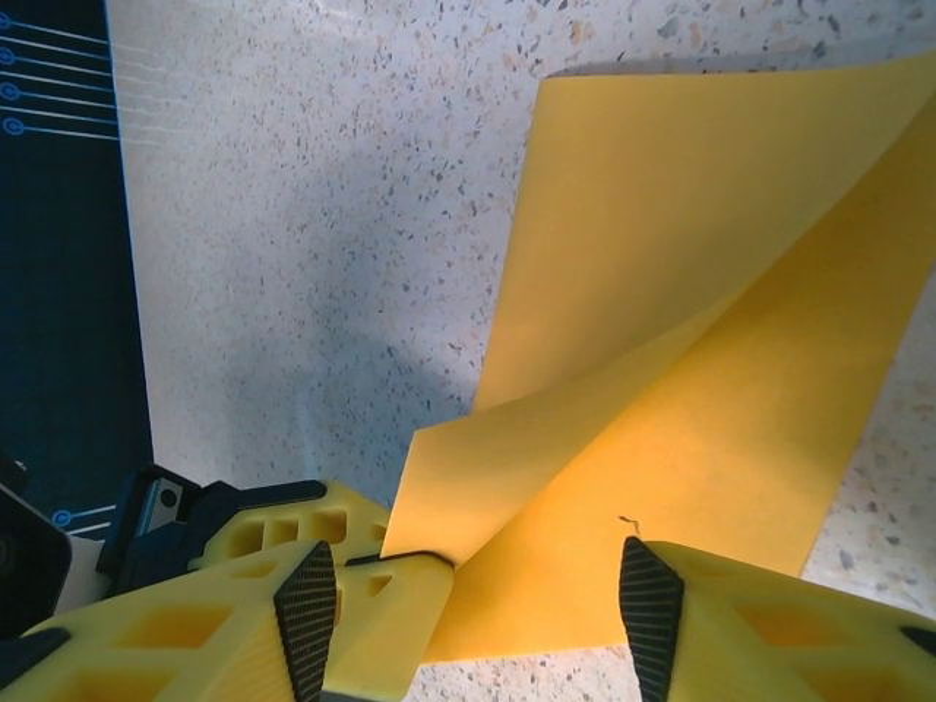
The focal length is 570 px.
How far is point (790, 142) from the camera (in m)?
0.101
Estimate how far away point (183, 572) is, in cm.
14.9
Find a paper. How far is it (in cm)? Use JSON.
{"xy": [670, 189], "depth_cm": 12.0}
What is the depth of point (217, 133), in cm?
35.6
